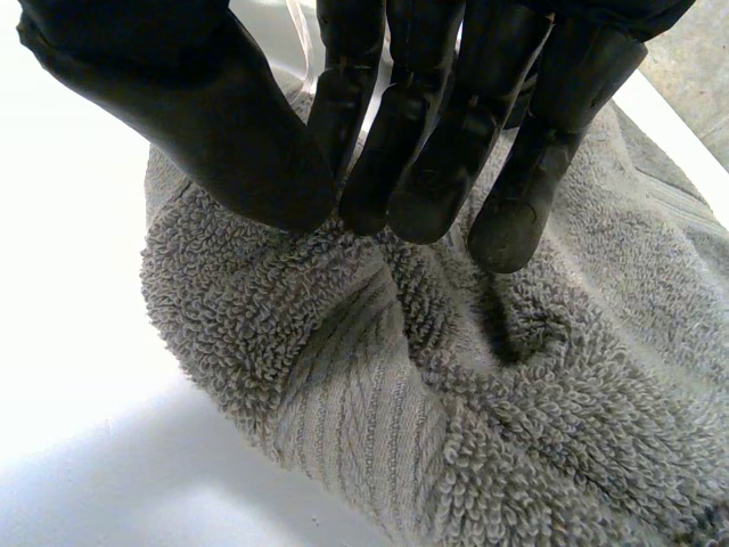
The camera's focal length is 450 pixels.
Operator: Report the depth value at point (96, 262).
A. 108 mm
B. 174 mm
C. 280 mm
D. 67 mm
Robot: C
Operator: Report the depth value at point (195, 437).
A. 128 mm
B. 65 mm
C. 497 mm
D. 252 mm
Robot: D
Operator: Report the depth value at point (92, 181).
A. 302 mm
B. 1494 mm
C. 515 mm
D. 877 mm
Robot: A
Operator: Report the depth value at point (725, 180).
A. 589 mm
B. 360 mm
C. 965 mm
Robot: A
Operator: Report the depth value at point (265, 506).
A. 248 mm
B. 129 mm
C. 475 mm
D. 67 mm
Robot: A
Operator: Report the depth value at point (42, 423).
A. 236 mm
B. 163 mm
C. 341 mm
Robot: A
